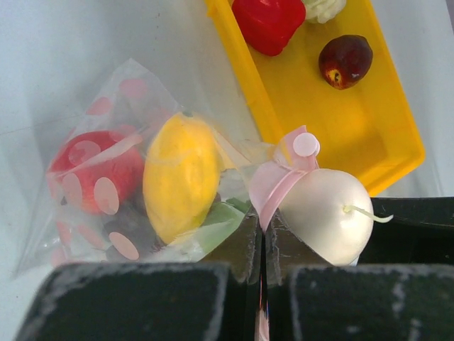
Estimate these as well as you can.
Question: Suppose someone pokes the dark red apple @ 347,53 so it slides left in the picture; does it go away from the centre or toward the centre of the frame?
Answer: toward the centre

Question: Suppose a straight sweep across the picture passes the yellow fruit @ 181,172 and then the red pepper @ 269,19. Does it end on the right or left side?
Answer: right

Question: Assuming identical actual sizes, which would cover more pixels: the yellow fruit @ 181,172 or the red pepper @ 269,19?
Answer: the yellow fruit

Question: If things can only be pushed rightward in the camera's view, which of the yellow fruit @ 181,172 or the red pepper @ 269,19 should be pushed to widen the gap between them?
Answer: the red pepper

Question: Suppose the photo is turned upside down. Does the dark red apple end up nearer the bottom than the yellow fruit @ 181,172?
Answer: yes

